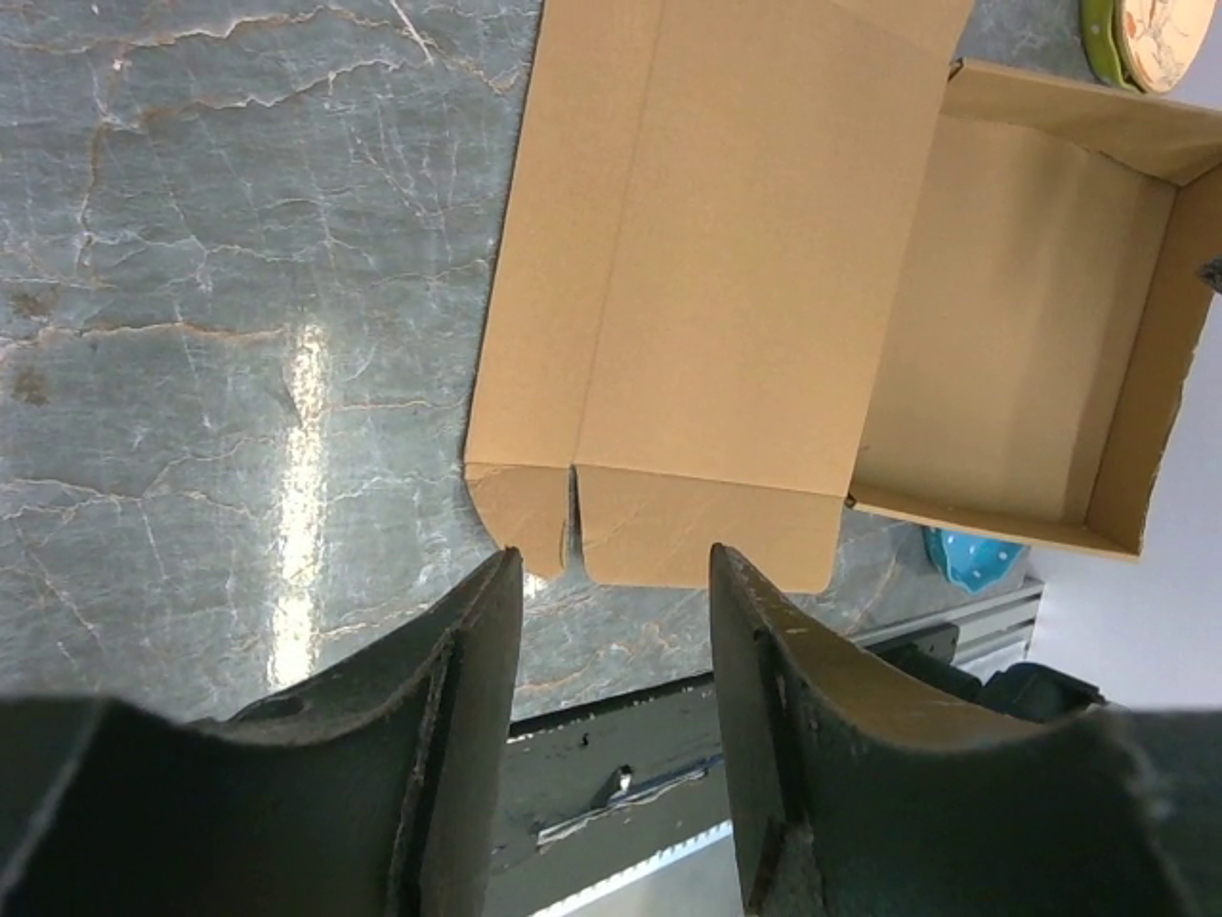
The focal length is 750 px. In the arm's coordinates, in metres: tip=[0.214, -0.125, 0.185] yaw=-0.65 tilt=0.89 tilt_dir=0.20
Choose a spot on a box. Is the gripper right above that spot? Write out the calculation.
Box: at (812, 276)
Going straight down, the gripper lands at: (322, 418)
Gap right in the image ~ 0.261 m
Gap up in the image ~ 0.048 m
Image right, in the arm's axes = (cos(yaw), sin(yaw)) = (cos(-0.65), sin(-0.65)) = (0.796, -0.605)
Image up, in the arm's axes = (-sin(yaw), cos(yaw)) = (0.605, 0.796)
Move = gap right * image right + gap up * image up = 0.261 * (0.796, -0.605) + 0.048 * (0.605, 0.796) = (0.237, -0.120) m
Target = tip + move = (0.214, -0.125) + (0.237, -0.120) = (0.451, -0.245) m
Length of the move = sqrt(0.237**2 + (-0.120)**2) = 0.266 m
Lined up (within 0.02 m)? 0.266 >= 0.02, so no
